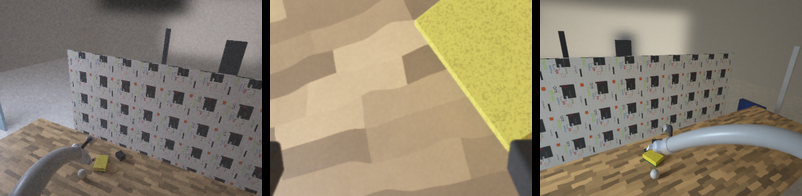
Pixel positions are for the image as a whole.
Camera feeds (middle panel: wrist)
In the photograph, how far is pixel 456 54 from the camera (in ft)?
0.70

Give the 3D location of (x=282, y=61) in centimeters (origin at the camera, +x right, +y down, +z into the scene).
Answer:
(-8.5, -2.7, 29.8)

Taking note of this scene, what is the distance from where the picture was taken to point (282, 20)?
12.20 inches

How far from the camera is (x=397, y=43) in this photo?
0.26 metres

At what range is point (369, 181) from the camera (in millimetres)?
242

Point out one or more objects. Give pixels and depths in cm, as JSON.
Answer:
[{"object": "sponge", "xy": [516, 55], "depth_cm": 20.0}]

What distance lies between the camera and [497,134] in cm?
19.4

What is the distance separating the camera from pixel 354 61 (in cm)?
27.1

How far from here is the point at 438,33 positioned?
0.22m

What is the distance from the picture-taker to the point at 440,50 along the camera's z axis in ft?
0.71

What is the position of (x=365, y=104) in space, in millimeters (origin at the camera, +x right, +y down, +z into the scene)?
(-22, 4, 258)
